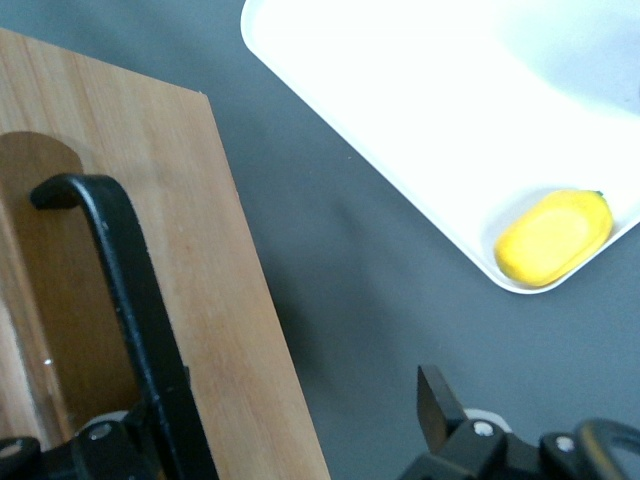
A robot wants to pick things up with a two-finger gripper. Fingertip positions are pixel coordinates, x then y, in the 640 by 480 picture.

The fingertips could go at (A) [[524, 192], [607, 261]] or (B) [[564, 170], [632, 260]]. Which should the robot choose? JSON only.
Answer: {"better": "A", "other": "slips"}

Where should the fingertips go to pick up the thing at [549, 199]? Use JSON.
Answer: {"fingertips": [[507, 206], [584, 284]]}

